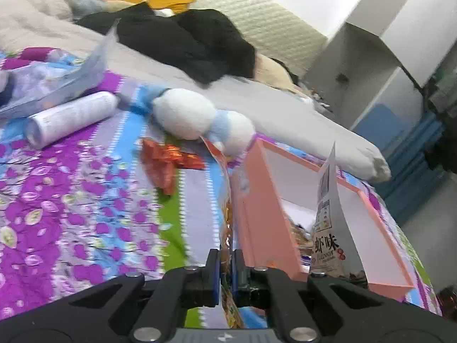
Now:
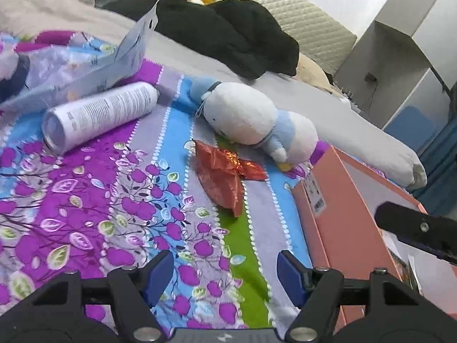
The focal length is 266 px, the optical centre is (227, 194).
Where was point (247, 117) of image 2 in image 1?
[186, 117]
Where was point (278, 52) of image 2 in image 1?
[236, 57]
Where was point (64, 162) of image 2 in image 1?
[41, 154]
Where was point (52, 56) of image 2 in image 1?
[33, 72]
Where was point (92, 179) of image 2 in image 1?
[61, 167]
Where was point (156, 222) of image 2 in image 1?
[106, 197]
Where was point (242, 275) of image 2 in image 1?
[167, 238]
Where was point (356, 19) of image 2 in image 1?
[327, 22]
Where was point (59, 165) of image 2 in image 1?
[38, 156]
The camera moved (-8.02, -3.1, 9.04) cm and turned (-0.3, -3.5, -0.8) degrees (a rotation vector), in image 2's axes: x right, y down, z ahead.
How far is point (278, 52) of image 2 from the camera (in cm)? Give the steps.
Match in image 1: (236, 57)
Lens distortion: too large to triangulate
Depth by eye ≈ 81.7 cm
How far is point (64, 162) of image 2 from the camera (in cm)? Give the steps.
Match in image 1: (41, 154)
Lens distortion: too large to triangulate
Depth by eye ≈ 27.5 cm
